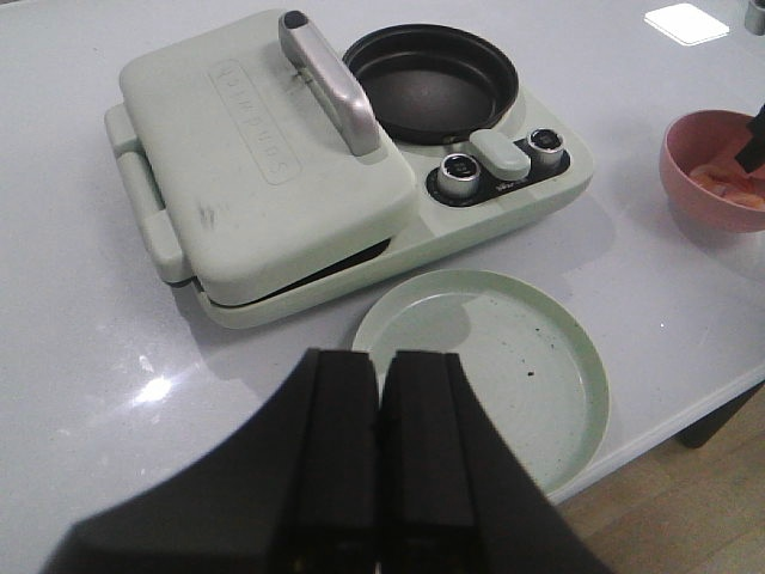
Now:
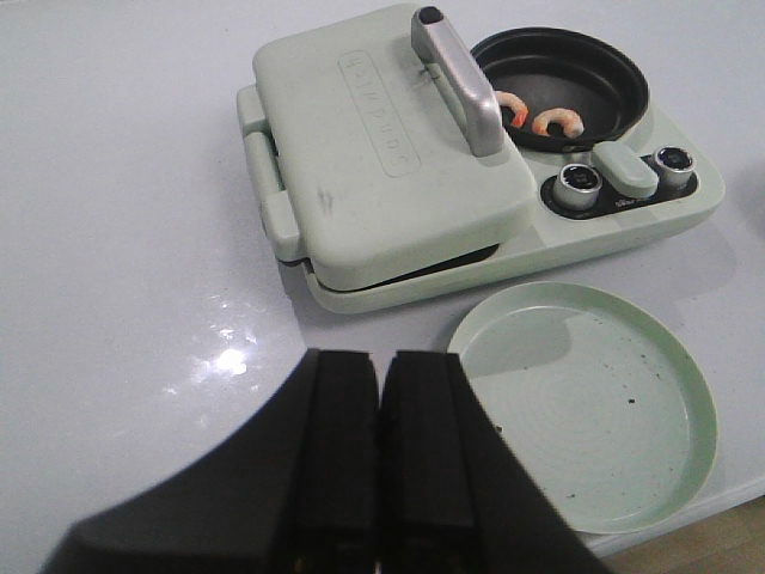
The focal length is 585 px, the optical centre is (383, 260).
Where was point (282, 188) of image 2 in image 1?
[162, 207]
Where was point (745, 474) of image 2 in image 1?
[639, 427]
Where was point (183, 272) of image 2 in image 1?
[67, 307]
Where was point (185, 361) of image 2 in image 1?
[78, 399]
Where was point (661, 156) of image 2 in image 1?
[533, 138]
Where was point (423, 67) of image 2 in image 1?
[296, 72]
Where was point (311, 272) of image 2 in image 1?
[201, 290]
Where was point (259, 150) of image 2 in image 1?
[134, 170]
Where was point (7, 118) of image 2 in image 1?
out of view
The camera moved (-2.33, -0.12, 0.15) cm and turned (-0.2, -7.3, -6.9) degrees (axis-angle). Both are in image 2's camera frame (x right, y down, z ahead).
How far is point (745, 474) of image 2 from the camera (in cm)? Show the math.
Match in image 1: (639, 427)
Lens distortion: small
With the camera's turn undone = (639, 427) rotated by (0.2, 7.3, 6.9) degrees = (709, 472)
Shift in x = 709 - 745 = -36 px
Pixels from centre = 709 - 383 = 326 px
Depth = (focal length * move right - pixels from centre * move ahead) / shift = (585 * (-2.33) - 326 * 0.15) / (-36) = (-1363.05 - 48.9) / (-36) = -1411.95 / (-36) = 39.2 cm
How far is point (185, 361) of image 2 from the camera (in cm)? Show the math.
Match in image 1: (78, 399)
Lens distortion: small
With the camera's turn undone = (78, 399) rotated by (0.2, 7.3, 6.9) degrees = (154, 358)
Shift in x = 154 - 185 = -31 px
Pixels from centre = 154 - 383 = -229 px
Depth = (focal length * move right - pixels from centre * move ahead) / shift = (585 * (-2.33) - (-229) * 0.15) / (-31) = (-1363.05 - (-34.35)) / (-31) = -1328.7 / (-31) = 42.9 cm
